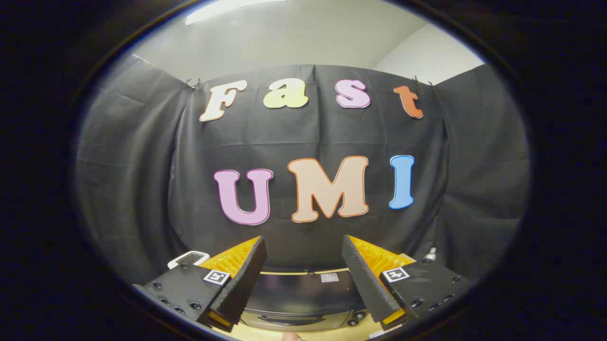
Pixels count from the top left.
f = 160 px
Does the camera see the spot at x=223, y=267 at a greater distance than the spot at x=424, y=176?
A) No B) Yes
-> A
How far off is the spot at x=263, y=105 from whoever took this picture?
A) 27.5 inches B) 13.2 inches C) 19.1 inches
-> A
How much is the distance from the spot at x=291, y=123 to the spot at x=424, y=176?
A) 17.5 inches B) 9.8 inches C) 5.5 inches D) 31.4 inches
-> D
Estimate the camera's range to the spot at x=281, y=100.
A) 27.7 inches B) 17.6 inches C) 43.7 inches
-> A
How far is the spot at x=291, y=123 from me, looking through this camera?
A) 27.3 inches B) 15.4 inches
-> A
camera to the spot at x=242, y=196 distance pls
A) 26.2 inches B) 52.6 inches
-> A
